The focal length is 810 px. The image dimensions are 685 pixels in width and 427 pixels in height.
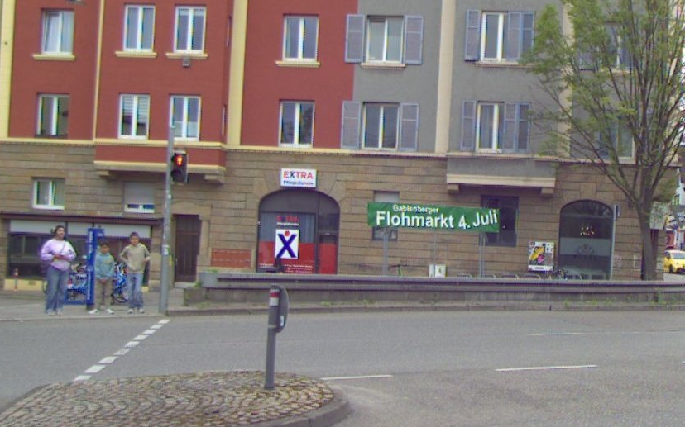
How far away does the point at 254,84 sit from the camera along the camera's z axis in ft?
106

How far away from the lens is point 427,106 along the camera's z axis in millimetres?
30918

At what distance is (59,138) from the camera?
3353cm

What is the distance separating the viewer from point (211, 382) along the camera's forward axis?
24.1ft

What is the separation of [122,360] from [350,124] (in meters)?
22.4

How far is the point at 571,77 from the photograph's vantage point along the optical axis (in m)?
25.2

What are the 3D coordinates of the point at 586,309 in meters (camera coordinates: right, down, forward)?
(5.64, 2.14, 18.32)

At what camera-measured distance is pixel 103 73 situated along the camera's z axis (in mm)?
32569

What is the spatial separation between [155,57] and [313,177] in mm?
7394

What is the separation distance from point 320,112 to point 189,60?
17.2 ft

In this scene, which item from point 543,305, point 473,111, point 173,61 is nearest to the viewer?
point 543,305

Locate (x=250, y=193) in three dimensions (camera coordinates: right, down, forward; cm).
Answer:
(-347, -73, 3197)

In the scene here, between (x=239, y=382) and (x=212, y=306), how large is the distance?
336 inches

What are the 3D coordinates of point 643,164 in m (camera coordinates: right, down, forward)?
(9.16, -1.44, 24.09)

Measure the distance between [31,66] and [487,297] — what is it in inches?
902

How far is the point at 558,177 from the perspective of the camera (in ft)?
97.9

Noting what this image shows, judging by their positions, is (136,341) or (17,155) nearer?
(136,341)

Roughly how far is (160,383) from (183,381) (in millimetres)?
219

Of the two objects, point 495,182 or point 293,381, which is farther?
point 495,182

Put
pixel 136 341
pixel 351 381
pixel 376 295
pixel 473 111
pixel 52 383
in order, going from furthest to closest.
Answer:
pixel 473 111
pixel 376 295
pixel 136 341
pixel 351 381
pixel 52 383

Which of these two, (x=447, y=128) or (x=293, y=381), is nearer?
(x=293, y=381)

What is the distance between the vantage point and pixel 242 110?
3224cm

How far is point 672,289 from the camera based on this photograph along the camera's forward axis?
22.3 meters
